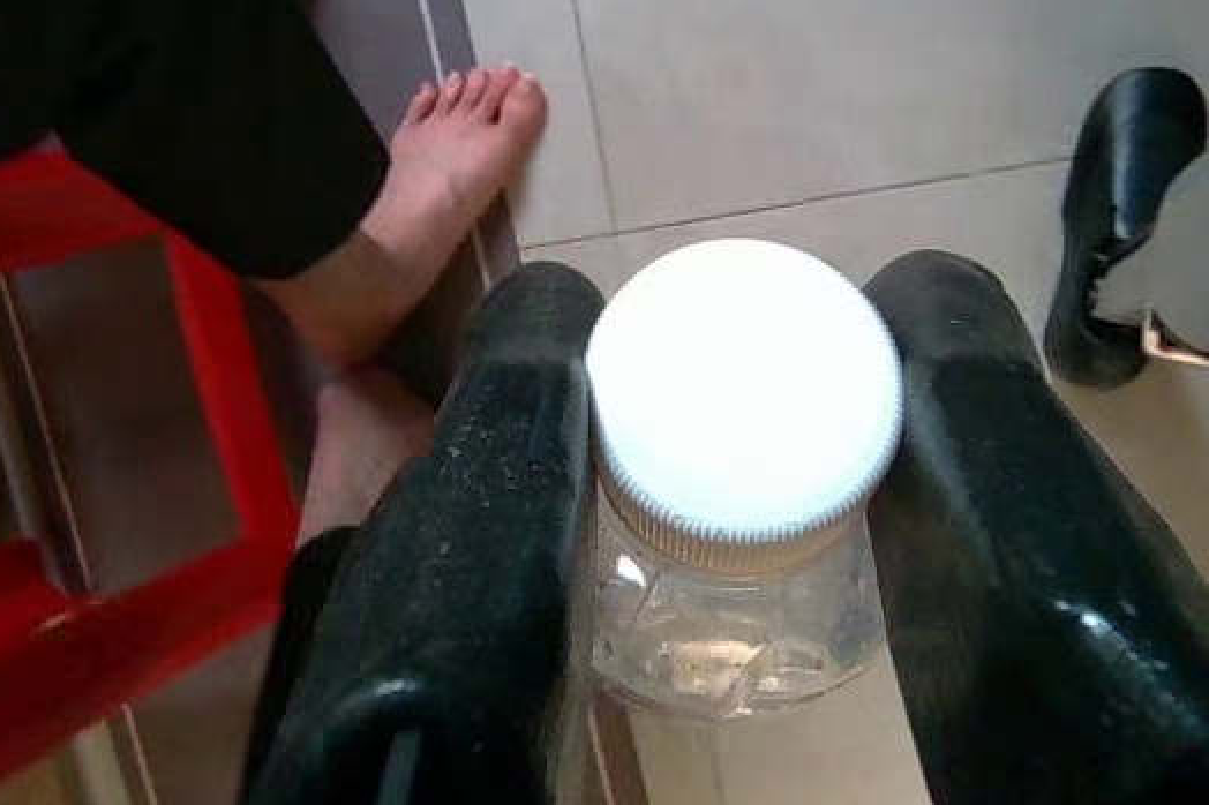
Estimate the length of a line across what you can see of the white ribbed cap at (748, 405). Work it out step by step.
True span ≈ 2.9 cm
Endpoints: (729, 242), (768, 571)
Span in the image = √((768 − 729)² + (571 − 242)²) = 331 px
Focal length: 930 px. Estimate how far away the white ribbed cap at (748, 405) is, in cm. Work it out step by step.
Depth = focal length × true span ÷ span in the image = 930 × 2.9 ÷ 331 = 8.1 cm
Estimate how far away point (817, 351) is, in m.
0.079
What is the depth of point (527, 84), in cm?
67.6
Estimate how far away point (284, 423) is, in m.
0.753
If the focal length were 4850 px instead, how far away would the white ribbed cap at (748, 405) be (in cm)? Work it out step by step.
Depth = focal length × true span ÷ span in the image = 4850 × 2.9 ÷ 331 = 42.5 cm
